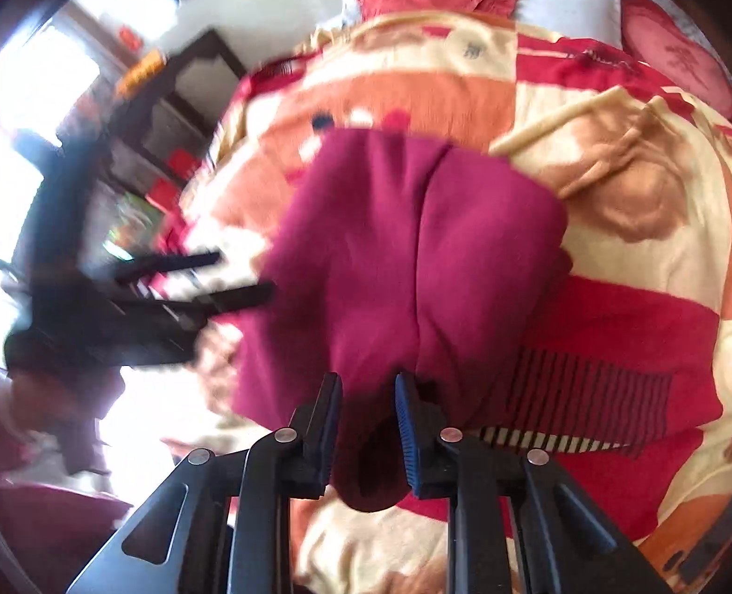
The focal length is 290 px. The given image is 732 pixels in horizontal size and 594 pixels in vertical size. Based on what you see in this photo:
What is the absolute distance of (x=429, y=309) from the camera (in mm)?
138

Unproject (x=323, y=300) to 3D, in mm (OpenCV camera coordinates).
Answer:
(-25, 2, 166)

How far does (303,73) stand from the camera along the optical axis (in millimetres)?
359

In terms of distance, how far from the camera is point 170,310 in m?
0.116

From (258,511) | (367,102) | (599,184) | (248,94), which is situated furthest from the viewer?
(248,94)

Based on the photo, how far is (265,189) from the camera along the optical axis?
313mm

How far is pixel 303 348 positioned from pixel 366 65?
14.02 inches

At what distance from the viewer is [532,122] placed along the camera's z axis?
174 millimetres

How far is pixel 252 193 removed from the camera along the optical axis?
0.317m

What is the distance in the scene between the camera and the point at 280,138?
32.6cm

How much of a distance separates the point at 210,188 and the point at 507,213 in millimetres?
401

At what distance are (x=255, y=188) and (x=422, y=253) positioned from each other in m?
0.261

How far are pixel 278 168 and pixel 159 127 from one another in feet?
7.477

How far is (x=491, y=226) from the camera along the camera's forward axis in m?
0.130

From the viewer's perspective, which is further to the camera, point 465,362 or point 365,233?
point 365,233

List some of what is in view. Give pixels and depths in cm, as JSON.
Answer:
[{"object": "maroon garment", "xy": [415, 227], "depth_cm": 15.5}]

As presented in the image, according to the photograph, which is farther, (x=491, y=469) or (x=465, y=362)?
(x=465, y=362)

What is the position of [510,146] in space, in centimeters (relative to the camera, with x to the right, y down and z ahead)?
(11.4, -12.2, 18.6)
